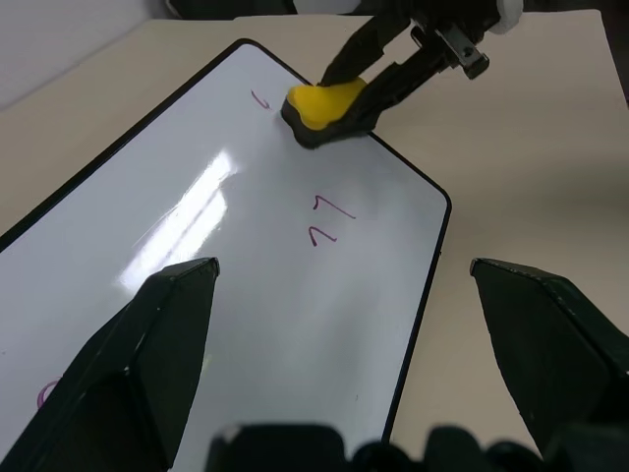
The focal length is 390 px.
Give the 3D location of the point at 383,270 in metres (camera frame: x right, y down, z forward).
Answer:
(0.044, 0.021, 0.242)

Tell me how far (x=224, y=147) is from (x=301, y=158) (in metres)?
0.050

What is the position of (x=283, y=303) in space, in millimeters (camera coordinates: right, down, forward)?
(-16, 34, 203)

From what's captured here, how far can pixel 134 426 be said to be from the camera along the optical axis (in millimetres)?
64

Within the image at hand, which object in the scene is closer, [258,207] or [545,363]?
[545,363]

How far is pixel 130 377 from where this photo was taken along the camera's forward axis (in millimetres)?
59

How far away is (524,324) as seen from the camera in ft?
0.261

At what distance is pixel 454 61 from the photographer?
0.708 feet

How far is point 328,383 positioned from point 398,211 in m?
0.128

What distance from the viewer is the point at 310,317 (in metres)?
0.206

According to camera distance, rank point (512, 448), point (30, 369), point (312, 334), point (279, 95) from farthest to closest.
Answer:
point (279, 95), point (312, 334), point (30, 369), point (512, 448)

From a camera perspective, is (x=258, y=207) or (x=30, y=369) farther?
(x=258, y=207)

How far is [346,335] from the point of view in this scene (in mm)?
211

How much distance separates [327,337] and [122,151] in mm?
143

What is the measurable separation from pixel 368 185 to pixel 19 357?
0.209 m

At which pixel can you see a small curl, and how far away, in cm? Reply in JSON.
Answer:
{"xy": [259, 97], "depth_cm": 25.6}

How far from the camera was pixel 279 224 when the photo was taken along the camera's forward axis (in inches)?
8.74

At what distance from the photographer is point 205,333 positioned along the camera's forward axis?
3.75 inches
